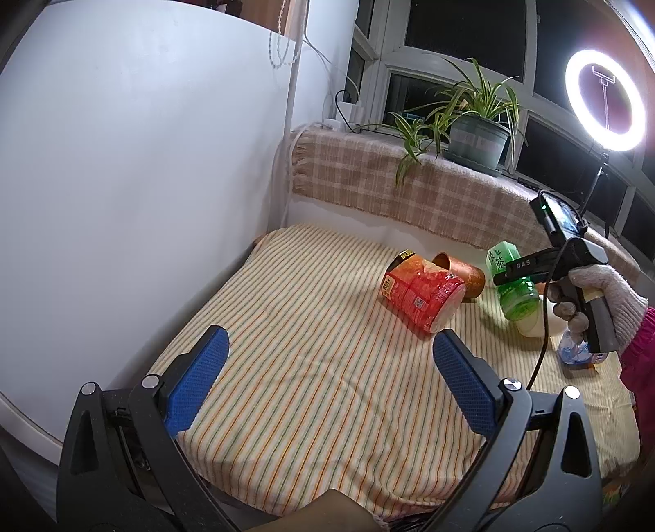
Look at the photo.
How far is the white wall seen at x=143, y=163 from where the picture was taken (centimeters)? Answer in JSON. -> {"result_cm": 21.0}
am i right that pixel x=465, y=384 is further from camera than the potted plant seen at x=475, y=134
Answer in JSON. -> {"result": false}
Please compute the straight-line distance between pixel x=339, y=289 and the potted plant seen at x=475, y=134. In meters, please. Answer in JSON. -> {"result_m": 0.424}
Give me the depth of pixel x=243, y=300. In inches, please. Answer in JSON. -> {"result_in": 12.8}
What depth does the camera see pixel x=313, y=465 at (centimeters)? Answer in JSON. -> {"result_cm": 16.2}
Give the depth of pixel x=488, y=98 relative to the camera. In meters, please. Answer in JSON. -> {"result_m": 0.374}
